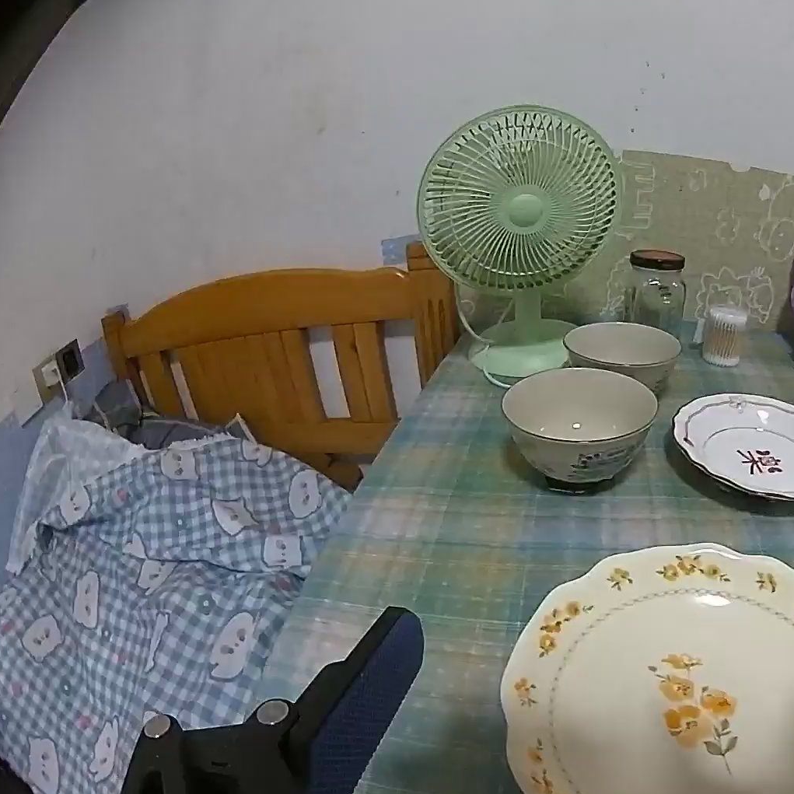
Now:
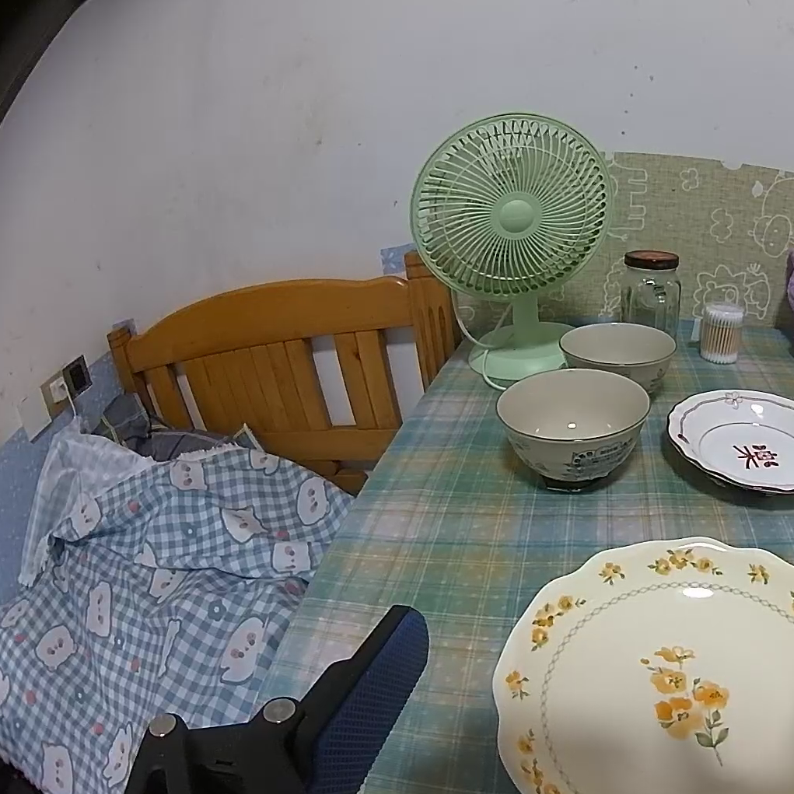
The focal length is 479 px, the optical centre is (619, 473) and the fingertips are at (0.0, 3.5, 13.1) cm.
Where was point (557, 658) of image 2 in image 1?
[564, 665]
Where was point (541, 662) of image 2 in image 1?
[548, 669]
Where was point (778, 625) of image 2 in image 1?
[785, 633]
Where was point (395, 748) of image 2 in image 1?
[396, 755]
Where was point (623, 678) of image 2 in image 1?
[630, 685]
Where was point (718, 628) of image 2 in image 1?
[726, 636]
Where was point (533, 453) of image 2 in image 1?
[539, 453]
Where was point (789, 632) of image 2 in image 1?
out of view
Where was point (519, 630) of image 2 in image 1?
[526, 636]
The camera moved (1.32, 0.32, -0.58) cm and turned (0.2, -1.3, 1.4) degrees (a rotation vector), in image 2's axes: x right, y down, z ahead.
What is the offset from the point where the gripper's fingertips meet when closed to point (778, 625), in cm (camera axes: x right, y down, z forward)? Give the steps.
Same point in image 1: (785, 633)
Lens distortion: too large to triangulate
Estimated depth ≈ 27.8 cm
Right of the camera ≈ 10.0 cm
Down from the camera ≈ 9.6 cm
From the fingertips = (right, down, depth) − fingertips = (10.0, 9.6, 27.8) − (0.0, 3.5, 13.1) = (10.0, 6.1, 14.7) cm
Between the fingers? no
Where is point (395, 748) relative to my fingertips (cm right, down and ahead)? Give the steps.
Same point in image 1: (396, 755)
Lens distortion: too large to triangulate
Estimated depth ≈ 21.3 cm
Right of the camera ≈ -12.4 cm
Down from the camera ≈ 15.3 cm
From the fingertips = (right, down, depth) − fingertips = (-12.4, 15.3, 21.3) − (0.0, 3.5, 13.1) = (-12.4, 11.8, 8.2) cm
Between the fingers? no
